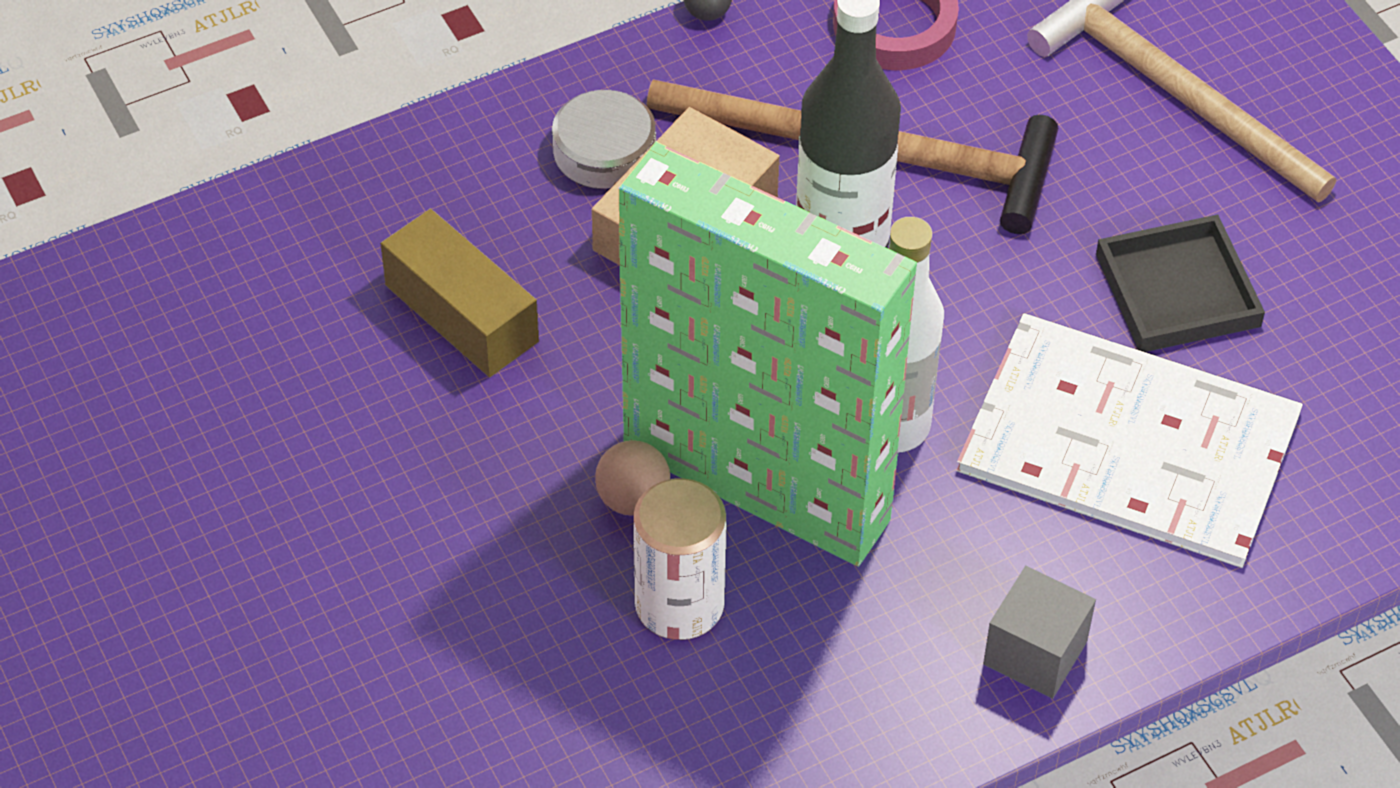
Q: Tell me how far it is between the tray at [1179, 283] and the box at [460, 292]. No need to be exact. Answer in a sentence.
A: The estimated distance from the box at [460, 292] to the tray at [1179, 283] is 2 feet.
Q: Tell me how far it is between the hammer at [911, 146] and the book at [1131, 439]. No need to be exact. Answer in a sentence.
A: The estimated distance from the book at [1131, 439] to the hammer at [911, 146] is 1 foot.
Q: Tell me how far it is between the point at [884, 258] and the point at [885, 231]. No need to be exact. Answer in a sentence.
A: The estimated distance from the point at [885, 231] to the point at [884, 258] is 1 foot.
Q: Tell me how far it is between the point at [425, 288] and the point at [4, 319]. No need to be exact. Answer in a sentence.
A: The estimated distance from the point at [4, 319] to the point at [425, 288] is 1 foot.
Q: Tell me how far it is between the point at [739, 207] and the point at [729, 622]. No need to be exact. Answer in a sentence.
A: The estimated distance from the point at [729, 622] to the point at [739, 207] is 1 foot.
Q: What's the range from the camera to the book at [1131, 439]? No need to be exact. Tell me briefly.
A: The depth of the book at [1131, 439] is 8 feet.
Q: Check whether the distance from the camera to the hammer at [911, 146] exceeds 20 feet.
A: no
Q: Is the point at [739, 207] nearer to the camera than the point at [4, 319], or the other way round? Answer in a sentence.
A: Between the point at [4, 319] and the point at [739, 207], the one closer to the camera is the point at [739, 207].
